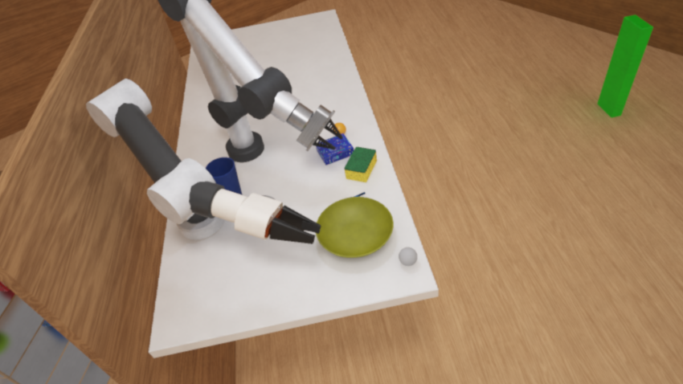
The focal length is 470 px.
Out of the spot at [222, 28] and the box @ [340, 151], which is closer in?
The spot at [222, 28]

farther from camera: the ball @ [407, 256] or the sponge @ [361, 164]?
The sponge

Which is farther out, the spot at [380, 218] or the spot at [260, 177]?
The spot at [260, 177]

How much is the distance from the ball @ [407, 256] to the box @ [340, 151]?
0.39 metres

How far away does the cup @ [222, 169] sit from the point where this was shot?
1.18 metres

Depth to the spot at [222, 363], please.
1.66 metres

